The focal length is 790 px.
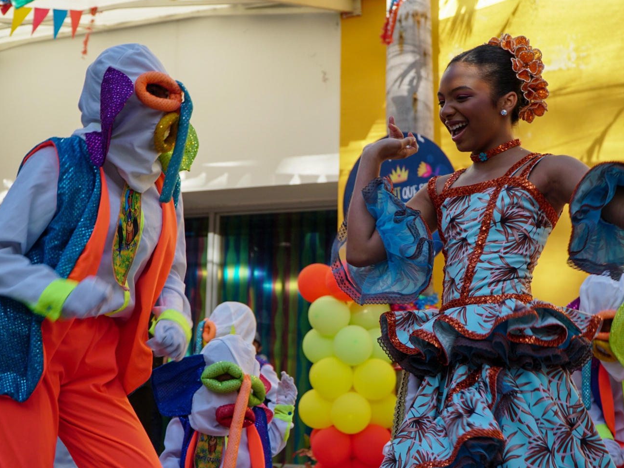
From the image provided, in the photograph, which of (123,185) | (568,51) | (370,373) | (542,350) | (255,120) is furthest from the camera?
(255,120)

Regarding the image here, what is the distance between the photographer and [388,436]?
5097mm

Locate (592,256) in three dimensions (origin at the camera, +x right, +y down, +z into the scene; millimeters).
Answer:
(665, 54, 1846)

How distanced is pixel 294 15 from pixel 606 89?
2.95 metres

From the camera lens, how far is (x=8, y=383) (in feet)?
6.79

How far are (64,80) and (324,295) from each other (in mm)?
4262

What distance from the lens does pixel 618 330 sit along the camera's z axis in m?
4.06

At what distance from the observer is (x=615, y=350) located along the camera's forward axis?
410cm

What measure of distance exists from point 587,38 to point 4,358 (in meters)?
5.10

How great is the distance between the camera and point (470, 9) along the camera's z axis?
636 cm

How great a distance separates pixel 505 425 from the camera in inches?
67.3

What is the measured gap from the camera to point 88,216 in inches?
87.7

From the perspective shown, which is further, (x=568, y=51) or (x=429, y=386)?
(x=568, y=51)

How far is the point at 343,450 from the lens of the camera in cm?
512

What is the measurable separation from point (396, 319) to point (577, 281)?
423 cm

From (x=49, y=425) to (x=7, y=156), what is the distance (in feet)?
22.2

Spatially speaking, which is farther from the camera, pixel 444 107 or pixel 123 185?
pixel 123 185

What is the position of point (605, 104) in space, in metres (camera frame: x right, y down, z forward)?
(2.19, -0.97, 5.78)

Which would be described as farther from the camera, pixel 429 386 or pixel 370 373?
pixel 370 373

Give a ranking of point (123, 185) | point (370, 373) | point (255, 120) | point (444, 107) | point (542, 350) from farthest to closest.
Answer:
point (255, 120) > point (370, 373) > point (123, 185) > point (444, 107) > point (542, 350)

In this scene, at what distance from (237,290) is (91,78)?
5609mm

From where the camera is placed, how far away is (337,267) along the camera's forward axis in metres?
2.23

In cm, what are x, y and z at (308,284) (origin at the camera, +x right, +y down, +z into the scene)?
(-2, 35, 550)
